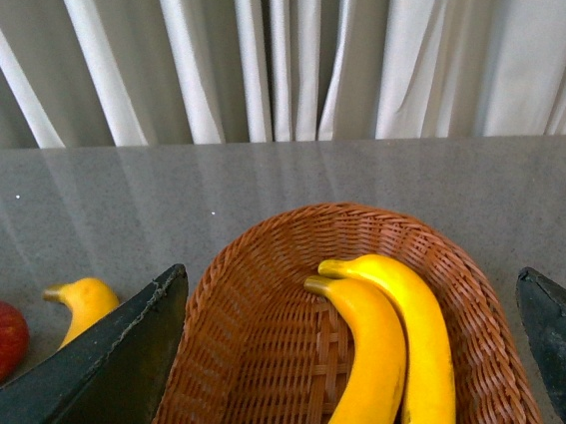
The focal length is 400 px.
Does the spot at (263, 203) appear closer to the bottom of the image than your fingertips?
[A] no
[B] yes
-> A
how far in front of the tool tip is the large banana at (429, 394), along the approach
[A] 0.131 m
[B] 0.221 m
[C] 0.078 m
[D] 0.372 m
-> C
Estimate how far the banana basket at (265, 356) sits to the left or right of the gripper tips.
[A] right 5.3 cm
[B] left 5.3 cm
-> B
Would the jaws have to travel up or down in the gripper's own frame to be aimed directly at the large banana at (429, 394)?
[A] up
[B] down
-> B
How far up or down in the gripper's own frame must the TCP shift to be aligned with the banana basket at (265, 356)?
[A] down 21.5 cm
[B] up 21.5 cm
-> A
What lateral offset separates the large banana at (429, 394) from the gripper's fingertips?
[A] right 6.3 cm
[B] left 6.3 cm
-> A
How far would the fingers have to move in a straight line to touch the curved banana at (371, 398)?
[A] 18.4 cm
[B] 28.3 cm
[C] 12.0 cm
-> A
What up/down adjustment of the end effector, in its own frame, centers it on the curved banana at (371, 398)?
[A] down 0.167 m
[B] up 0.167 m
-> A
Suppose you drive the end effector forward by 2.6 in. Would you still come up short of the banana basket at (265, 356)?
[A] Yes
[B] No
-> A
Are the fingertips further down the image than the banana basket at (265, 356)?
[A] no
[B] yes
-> A
